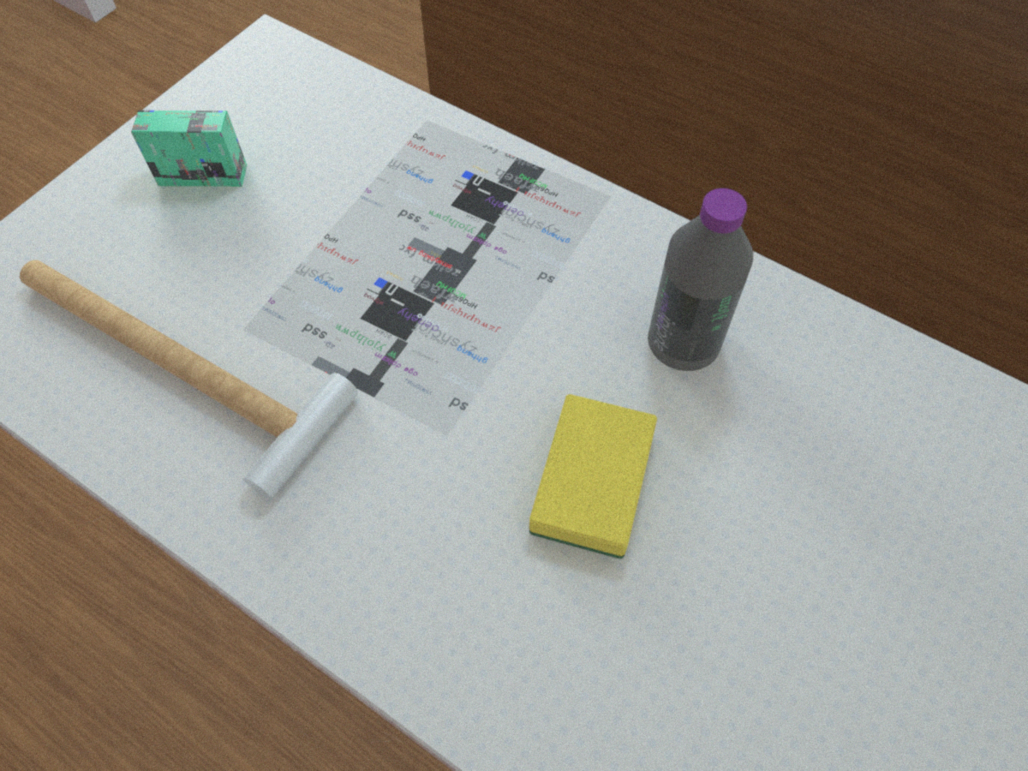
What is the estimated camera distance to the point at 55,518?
1464 millimetres

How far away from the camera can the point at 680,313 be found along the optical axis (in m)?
0.68

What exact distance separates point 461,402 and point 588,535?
16.3cm

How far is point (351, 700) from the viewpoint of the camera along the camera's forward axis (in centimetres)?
131.4

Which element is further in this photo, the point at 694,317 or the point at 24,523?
the point at 24,523

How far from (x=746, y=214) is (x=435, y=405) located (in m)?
0.63

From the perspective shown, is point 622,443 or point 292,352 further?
point 292,352

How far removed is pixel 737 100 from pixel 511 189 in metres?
0.36

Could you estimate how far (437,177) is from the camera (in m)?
0.85

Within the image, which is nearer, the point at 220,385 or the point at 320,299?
the point at 220,385

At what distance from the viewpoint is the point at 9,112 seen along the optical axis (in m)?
1.96

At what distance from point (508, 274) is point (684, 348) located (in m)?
0.18

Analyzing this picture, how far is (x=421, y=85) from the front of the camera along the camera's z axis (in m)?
2.00

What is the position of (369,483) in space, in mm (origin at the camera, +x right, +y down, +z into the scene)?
(-114, 77, 686)

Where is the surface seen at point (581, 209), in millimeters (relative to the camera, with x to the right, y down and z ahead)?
(64, -167, 829)

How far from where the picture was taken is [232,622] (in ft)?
4.51

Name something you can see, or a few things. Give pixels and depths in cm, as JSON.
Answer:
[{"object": "box", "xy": [190, 147], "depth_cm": 80.1}, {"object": "bottle", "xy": [701, 283], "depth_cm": 63.6}]

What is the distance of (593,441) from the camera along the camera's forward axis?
0.67 m
